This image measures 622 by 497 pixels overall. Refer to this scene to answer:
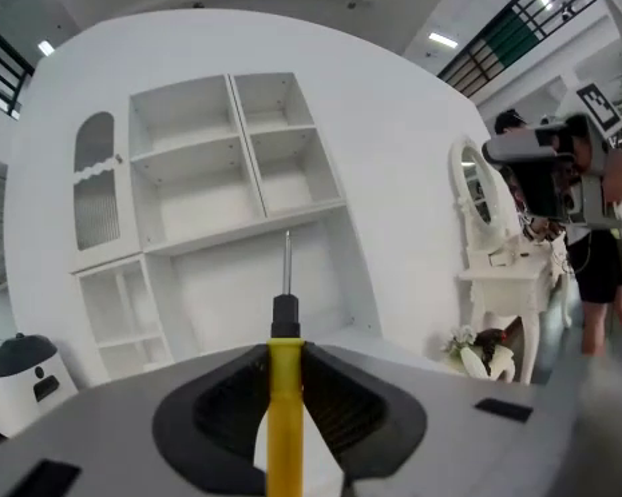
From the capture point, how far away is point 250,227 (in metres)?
0.630

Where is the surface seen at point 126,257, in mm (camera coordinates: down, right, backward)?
(28, -548, -457)

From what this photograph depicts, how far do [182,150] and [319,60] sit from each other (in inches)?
43.89

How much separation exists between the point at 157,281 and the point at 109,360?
34.5 cm

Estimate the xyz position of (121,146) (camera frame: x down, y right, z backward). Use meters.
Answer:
(-0.352, -0.623, -0.455)

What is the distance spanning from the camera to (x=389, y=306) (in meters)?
1.003

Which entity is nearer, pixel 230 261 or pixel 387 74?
pixel 230 261

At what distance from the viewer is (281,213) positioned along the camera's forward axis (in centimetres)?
63.6

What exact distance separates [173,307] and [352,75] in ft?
5.335

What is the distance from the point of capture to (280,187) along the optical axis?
35.03 inches

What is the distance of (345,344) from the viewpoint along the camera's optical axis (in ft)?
2.459

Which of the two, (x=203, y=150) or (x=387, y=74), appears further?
(x=387, y=74)

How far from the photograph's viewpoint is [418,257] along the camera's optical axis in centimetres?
107.6

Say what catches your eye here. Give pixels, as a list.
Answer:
- screwdriver (285, 429)

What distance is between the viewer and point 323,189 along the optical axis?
81.3 cm

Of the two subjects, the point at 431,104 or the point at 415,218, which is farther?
the point at 431,104

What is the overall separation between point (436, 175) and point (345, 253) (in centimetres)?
90.8

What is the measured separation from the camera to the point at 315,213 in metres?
0.716
